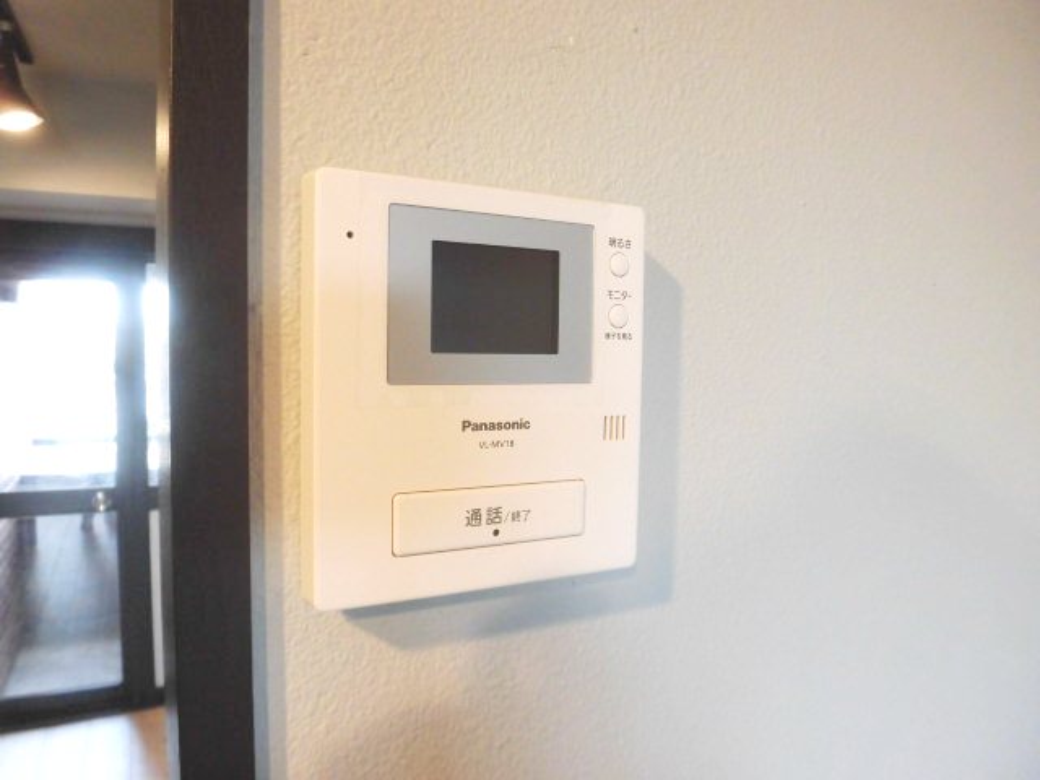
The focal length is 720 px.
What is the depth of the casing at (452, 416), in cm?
24.3
